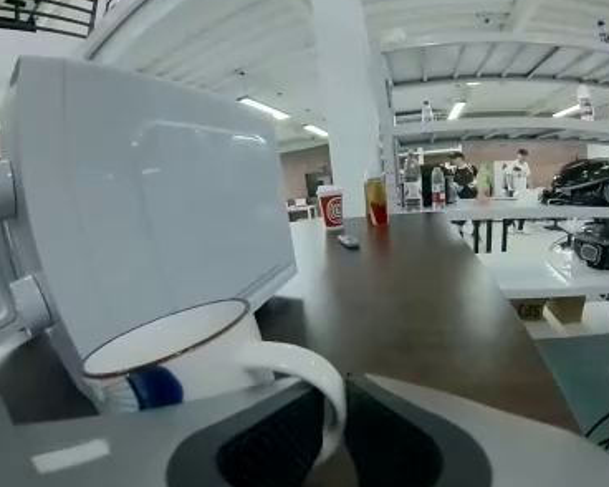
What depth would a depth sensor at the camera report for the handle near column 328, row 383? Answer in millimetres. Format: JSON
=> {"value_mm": 94}
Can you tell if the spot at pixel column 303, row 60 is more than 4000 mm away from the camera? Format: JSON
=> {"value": false}
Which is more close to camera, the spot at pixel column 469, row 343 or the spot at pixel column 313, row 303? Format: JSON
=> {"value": "spot at pixel column 469, row 343"}
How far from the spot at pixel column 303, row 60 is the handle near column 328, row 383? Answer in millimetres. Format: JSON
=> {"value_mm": 3631}
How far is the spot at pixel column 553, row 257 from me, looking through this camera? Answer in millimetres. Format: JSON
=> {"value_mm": 1198}
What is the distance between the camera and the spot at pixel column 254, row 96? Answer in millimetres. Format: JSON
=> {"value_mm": 3844}
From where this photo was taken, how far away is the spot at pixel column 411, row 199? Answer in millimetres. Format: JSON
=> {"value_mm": 1157}
